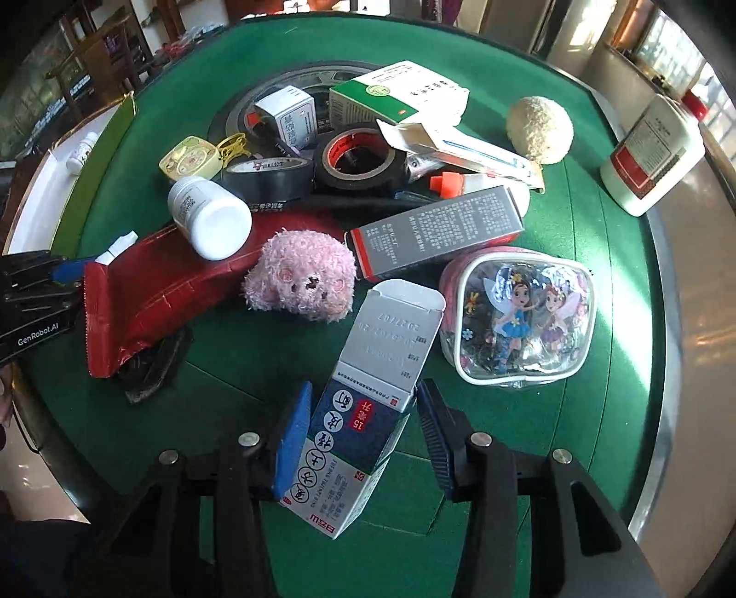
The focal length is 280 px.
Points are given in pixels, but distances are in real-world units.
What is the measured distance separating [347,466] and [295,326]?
0.096 m

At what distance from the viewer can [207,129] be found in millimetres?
230

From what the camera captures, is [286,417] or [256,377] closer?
[286,417]

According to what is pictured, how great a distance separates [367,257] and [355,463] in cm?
10.3

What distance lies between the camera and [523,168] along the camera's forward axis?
0.178 meters

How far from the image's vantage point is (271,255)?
13.2cm

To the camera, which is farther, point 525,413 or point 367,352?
point 525,413

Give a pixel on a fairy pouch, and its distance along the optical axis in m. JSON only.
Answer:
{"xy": [517, 317], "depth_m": 0.135}

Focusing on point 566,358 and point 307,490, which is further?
point 566,358

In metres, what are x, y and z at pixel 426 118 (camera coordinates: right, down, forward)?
(0.046, -0.142, 0.170)

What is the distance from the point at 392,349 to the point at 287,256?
0.217 ft

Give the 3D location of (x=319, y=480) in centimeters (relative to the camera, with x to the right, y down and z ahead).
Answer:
(-1.8, 6.7, 9.8)

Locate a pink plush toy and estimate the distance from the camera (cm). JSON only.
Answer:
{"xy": [301, 283], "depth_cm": 13.2}

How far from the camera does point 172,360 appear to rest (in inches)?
6.24

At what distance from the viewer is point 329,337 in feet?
0.556

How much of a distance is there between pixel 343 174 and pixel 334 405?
0.437 feet

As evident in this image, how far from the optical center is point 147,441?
145 millimetres

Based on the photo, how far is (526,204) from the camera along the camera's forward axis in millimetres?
178

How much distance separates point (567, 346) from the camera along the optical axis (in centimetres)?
13.8
